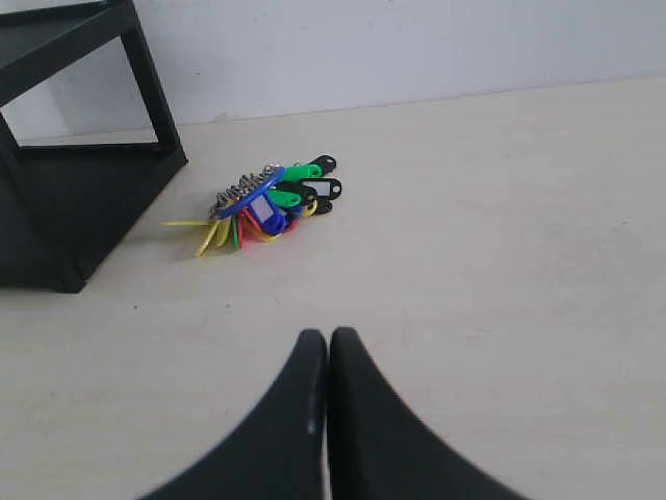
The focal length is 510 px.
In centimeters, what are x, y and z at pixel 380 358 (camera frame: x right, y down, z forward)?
(3.2, 8.5, 33.6)

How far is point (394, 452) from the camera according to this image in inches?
2.74

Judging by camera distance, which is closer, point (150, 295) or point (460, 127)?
point (150, 295)

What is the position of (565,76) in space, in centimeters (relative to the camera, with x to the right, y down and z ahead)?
(28.6, -18.6, 63.2)

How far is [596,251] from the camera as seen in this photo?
1.279ft

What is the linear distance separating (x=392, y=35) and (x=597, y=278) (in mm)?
382

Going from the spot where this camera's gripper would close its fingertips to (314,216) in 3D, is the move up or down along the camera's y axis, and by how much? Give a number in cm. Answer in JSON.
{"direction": "up", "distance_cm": 4.4}

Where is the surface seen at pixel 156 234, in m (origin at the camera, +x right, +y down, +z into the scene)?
(-0.168, 0.005, 0.496)

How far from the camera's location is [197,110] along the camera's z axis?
2.280ft

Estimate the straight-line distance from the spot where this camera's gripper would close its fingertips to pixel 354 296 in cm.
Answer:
26.9

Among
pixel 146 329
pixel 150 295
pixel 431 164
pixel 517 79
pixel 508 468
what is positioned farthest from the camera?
pixel 517 79

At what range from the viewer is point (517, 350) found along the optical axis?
32.6cm

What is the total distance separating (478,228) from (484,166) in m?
0.106

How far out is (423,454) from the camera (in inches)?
2.72

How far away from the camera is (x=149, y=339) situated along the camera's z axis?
38.1 cm

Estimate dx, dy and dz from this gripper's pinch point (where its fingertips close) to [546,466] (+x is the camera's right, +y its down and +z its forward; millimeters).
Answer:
(111, 89, 145)

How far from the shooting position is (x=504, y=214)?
44.4 centimetres

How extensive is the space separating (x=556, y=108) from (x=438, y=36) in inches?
6.29

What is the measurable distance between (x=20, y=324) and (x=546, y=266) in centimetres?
41.4

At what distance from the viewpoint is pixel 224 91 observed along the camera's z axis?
0.674 metres

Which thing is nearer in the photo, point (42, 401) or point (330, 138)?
point (42, 401)

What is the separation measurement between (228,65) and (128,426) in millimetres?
467

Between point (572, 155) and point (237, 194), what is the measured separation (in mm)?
327

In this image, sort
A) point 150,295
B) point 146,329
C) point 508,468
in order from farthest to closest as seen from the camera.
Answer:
point 150,295
point 146,329
point 508,468

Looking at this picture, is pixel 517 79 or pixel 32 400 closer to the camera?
pixel 32 400

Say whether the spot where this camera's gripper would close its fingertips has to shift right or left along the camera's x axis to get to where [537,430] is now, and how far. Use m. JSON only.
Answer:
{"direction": "right", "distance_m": 0.112}

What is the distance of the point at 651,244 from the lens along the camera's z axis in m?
0.388
